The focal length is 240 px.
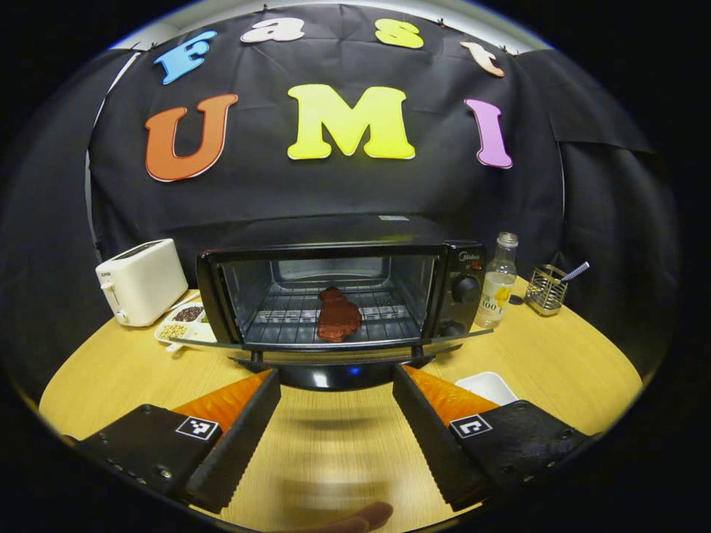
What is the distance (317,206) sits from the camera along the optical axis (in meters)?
0.562

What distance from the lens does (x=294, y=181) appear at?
53.4 cm

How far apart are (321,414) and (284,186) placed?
0.539 m

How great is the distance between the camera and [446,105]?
52.6 cm

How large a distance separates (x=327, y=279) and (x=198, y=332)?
272 mm

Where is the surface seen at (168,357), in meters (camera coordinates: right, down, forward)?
(-0.304, 0.170, 0.271)

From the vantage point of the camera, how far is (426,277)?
0.276 m

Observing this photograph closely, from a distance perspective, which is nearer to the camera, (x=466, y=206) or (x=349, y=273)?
(x=349, y=273)

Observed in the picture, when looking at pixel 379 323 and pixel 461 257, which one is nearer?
pixel 461 257

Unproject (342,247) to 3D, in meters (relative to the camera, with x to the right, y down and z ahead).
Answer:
(-0.012, -0.020, 0.225)

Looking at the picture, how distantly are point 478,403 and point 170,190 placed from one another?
0.740m

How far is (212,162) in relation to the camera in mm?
474

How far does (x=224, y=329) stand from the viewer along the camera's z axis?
9.74 inches

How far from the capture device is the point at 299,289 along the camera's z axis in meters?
0.423

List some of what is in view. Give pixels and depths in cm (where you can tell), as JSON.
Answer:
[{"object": "black oven", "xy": [341, 295], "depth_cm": 36.9}, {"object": "door handle", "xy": [338, 375]}, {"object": "wooden table", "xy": [112, 370]}]

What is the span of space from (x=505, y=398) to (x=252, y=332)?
0.334m

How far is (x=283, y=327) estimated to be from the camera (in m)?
0.311

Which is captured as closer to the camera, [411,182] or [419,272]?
[419,272]
